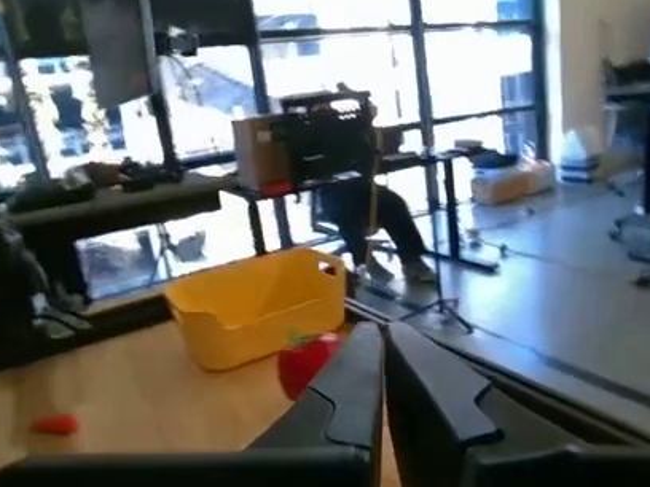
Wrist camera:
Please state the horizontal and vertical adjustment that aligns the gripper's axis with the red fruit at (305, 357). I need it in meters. left: 0.043 meters; down: 0.184 meters
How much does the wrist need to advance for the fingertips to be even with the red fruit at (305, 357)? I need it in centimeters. 29.4 centimeters
